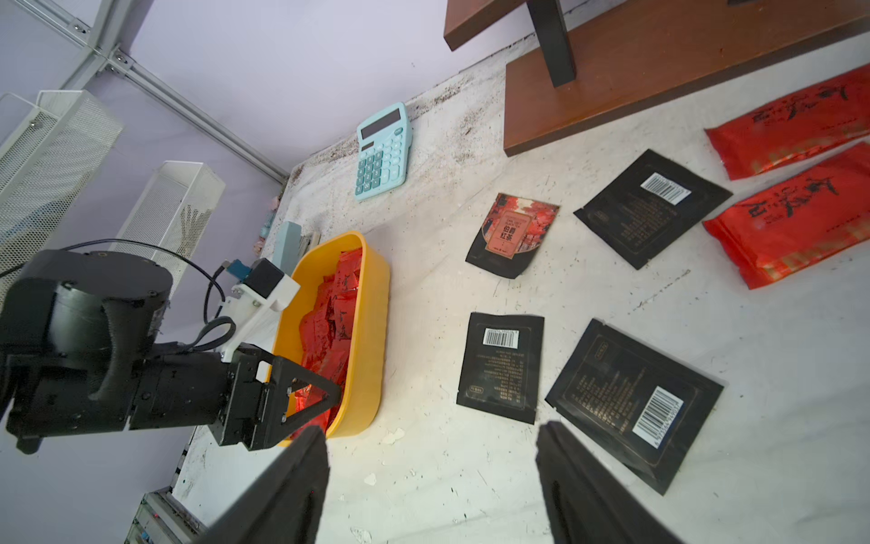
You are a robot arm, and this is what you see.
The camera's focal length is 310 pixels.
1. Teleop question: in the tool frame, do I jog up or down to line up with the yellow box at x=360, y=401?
Down
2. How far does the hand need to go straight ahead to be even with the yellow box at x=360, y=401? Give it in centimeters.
16.2 centimeters
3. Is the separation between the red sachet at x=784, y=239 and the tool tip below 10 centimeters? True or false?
False
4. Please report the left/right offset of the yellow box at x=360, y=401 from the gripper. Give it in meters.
0.073 meters to the left
